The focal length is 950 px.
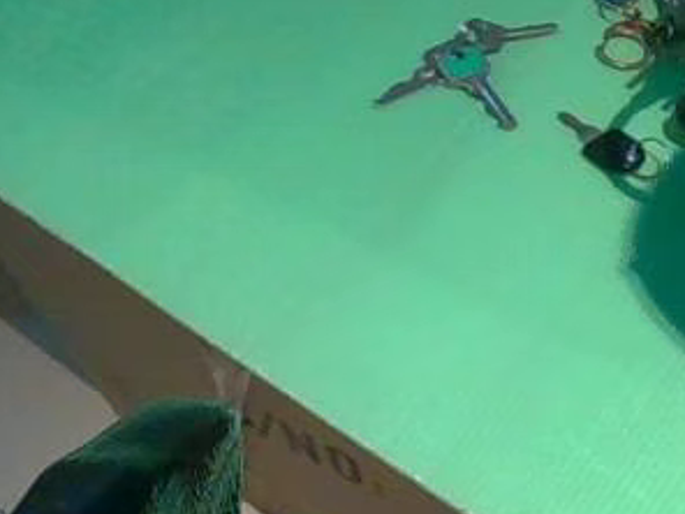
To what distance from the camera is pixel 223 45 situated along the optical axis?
1.388 feet

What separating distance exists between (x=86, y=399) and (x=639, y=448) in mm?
683

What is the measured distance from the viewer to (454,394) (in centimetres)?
31.6

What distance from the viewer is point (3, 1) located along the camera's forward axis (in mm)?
452

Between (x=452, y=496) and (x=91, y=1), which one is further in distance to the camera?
(x=91, y=1)

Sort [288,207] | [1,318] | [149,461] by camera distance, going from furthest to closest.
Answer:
[1,318] > [288,207] > [149,461]

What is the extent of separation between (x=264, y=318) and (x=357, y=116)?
10.0cm

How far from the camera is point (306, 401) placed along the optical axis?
1.047ft

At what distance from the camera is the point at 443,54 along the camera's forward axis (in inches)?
16.00

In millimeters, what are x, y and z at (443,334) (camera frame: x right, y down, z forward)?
(36, 28, 330)

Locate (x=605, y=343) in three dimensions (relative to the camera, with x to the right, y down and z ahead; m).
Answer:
(0.092, 0.031, 0.322)

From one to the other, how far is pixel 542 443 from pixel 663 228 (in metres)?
0.102

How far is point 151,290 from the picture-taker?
13.84 inches

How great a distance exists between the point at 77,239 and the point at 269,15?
13.7 centimetres

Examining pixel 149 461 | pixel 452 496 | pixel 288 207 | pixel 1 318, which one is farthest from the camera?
pixel 1 318

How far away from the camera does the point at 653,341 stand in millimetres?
320

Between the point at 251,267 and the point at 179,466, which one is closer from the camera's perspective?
the point at 179,466

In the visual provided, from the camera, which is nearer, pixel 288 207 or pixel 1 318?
pixel 288 207

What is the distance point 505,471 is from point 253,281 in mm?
116

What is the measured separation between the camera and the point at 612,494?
28.9cm

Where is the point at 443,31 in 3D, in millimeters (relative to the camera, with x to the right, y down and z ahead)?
(45, -97, 418)

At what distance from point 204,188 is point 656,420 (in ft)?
0.628

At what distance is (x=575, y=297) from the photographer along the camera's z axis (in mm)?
334
